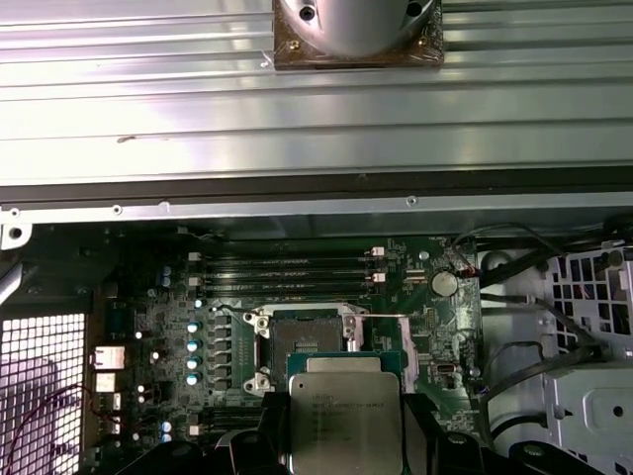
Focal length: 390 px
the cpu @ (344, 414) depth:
14 centimeters.
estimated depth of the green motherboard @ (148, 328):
33 centimeters.
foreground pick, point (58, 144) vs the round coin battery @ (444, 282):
The round coin battery @ (444, 282).
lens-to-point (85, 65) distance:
38 centimeters.
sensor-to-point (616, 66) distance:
36 centimeters.
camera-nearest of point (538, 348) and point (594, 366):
Point (594, 366).
